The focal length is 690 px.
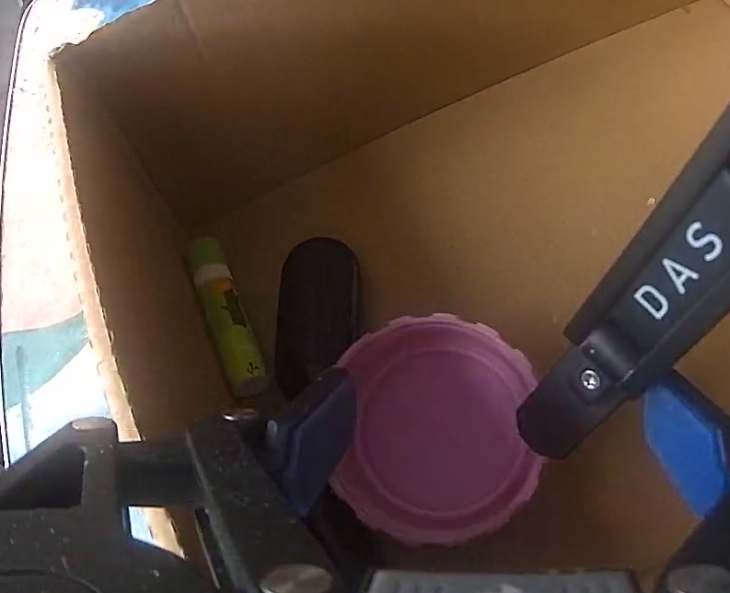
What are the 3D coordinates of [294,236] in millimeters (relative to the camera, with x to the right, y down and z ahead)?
(-29, -24, 278)

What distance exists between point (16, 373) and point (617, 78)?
0.997 feet

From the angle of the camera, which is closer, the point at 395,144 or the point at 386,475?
the point at 386,475

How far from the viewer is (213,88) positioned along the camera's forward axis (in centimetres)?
24.0

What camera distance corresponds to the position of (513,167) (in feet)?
0.904

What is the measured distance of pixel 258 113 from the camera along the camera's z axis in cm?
25.7

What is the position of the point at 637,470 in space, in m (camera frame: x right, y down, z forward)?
(0.089, 0.061, 0.214)

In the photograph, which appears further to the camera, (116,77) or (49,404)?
(49,404)

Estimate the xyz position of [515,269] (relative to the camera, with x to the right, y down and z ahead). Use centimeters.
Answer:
(5.6, -1.0, 25.5)

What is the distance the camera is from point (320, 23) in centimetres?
23.7

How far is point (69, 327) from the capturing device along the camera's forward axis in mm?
283

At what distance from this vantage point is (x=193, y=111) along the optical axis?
24.4 cm

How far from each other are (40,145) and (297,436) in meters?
0.294

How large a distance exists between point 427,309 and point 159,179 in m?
0.115

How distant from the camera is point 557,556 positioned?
207mm

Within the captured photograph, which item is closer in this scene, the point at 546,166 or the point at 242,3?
the point at 242,3

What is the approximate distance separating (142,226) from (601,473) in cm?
17.1

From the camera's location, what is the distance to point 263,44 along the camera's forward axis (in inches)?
9.19

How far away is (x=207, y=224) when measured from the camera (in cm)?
28.7

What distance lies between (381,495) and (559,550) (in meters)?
0.067

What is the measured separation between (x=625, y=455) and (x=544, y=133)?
0.141m

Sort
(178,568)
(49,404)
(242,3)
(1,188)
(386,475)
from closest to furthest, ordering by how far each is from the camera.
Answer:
1. (178,568)
2. (386,475)
3. (242,3)
4. (49,404)
5. (1,188)

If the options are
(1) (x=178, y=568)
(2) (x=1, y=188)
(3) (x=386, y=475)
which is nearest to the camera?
(1) (x=178, y=568)
